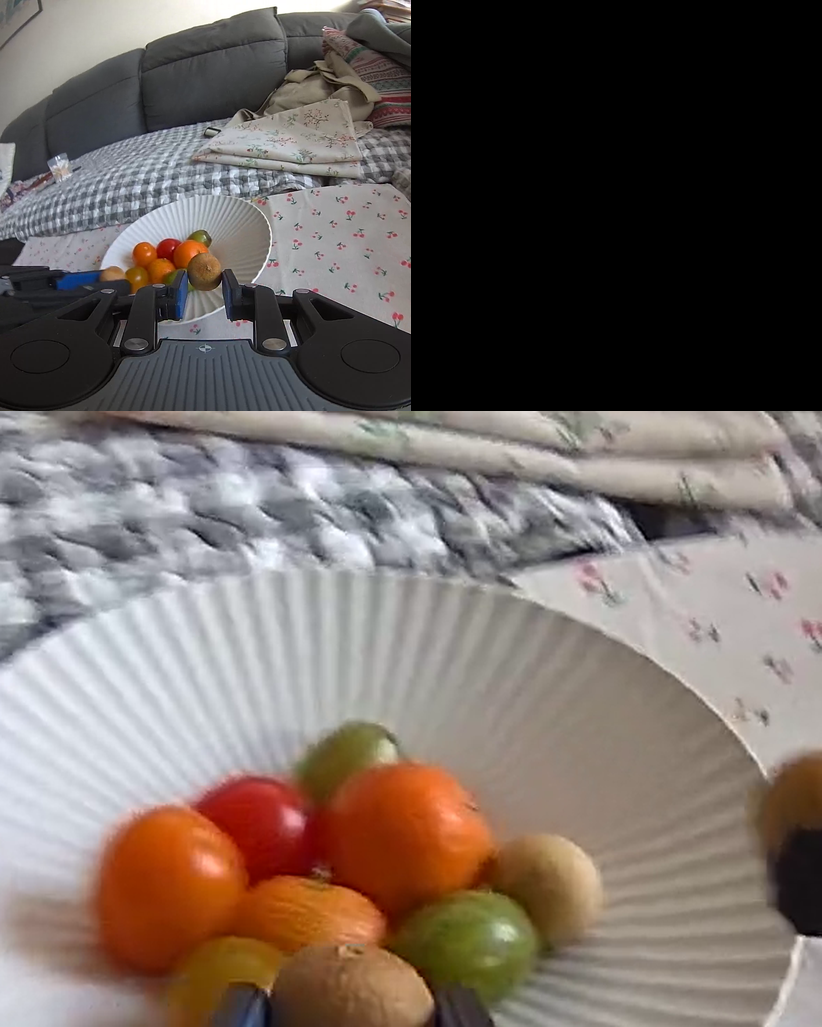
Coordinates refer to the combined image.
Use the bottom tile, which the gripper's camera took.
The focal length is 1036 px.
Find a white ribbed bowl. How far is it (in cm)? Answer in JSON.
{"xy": [121, 697], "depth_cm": 28.8}
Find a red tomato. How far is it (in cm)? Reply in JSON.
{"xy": [257, 819], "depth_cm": 24.3}
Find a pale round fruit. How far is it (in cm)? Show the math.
Position in the image: (549, 890)
Edges: (513, 839), (590, 931)
Size in the image = sqrt((590 - 513)^2 + (931 - 839)^2) = 120 px
Real size ≈ 2.9 cm
Depth = focal length * real size / size in the image = 1036 * 2.9 / 120 = 25.0 cm
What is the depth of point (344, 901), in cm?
22.4
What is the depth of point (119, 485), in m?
0.36
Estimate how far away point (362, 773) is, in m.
0.25
